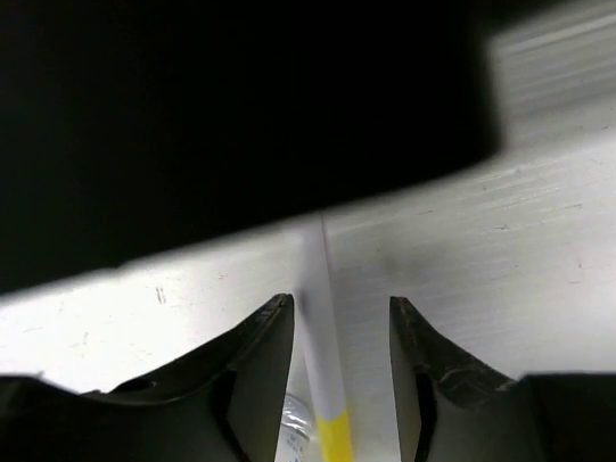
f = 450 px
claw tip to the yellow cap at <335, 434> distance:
6.1 cm
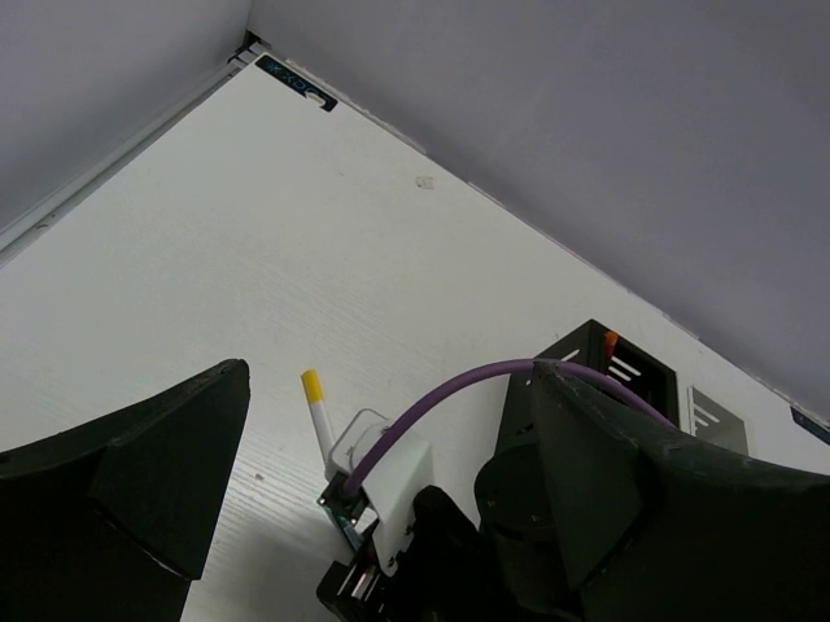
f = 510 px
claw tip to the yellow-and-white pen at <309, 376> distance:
32.0 cm
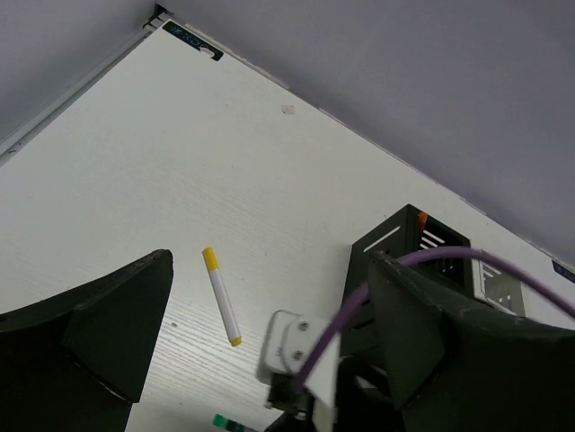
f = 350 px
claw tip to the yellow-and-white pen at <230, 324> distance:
28.8 cm
